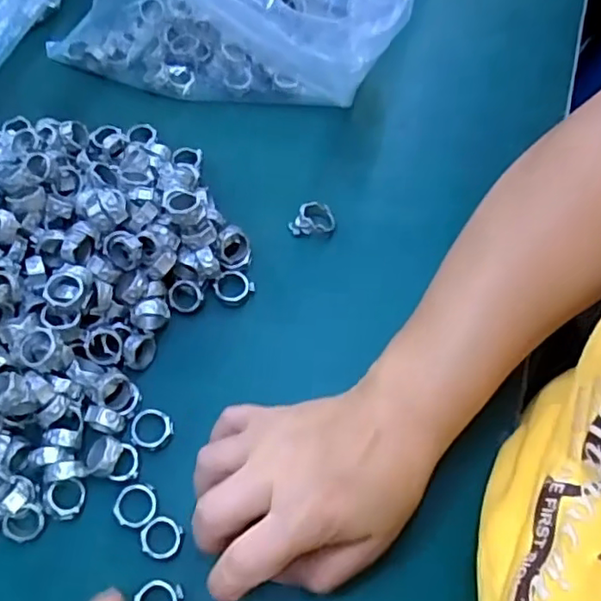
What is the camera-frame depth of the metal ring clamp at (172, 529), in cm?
31.8
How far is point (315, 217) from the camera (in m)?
0.39
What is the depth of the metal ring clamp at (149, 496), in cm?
32.5
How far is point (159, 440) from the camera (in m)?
0.34
